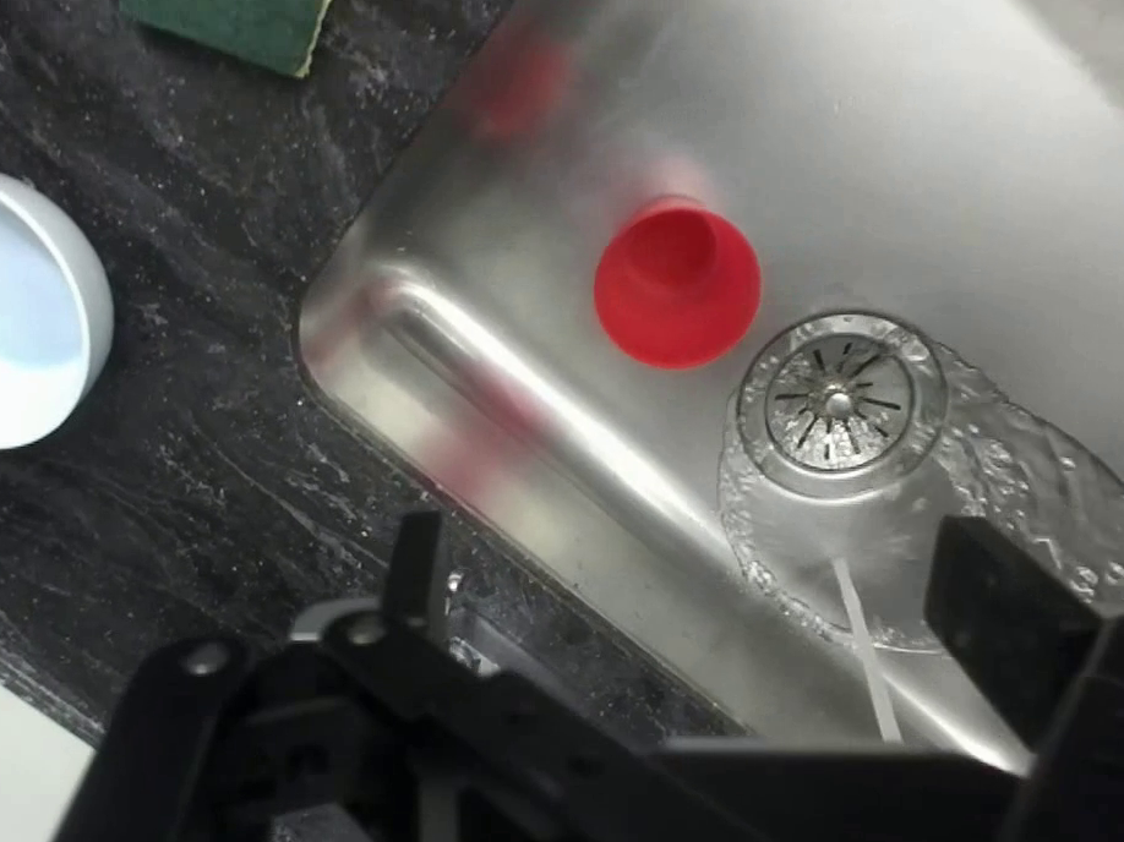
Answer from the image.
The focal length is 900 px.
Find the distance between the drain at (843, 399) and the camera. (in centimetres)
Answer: Around 53.2 cm.
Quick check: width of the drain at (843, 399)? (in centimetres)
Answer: Around 11.6 cm.
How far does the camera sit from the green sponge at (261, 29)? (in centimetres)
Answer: Around 32.3 cm.
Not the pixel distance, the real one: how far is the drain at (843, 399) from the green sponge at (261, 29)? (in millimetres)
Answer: Around 372 mm.
